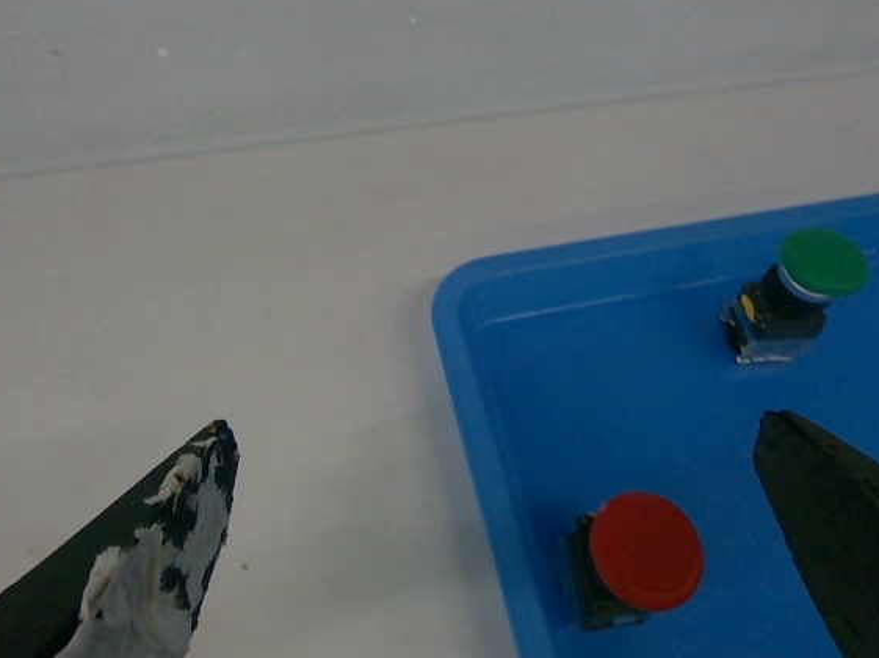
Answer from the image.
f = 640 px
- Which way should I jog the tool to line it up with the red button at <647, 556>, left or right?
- Right, no doubt.
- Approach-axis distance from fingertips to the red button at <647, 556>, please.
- About 6.2 centimetres, forward only.
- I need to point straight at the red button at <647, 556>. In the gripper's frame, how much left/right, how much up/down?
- Move 5.8 centimetres right and 11.2 centimetres down.
